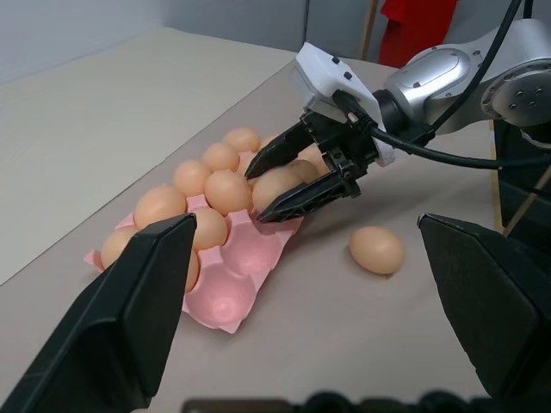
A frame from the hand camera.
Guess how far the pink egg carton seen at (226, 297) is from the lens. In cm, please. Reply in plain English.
Seen from the camera, the pink egg carton seen at (226, 297) lies at a depth of 26.2 centimeters.
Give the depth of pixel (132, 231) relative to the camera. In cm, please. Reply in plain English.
Pixel (132, 231) has a depth from the camera of 26.4 centimeters.
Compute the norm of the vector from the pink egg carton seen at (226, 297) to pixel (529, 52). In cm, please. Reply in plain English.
The straight-line distance between the pink egg carton seen at (226, 297) and pixel (529, 52) is 27.5 centimeters.
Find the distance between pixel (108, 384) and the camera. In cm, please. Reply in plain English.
Pixel (108, 384) lies at roughly 6.2 centimeters from the camera.
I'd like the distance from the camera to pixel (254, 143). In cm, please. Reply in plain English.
The distance from the camera to pixel (254, 143) comes out to 37.8 centimeters.
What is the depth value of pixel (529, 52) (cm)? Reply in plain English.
The distance from the camera to pixel (529, 52) is 22.5 centimeters.
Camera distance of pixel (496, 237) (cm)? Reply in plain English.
The distance between the lens and pixel (496, 237) is 7.7 centimeters.
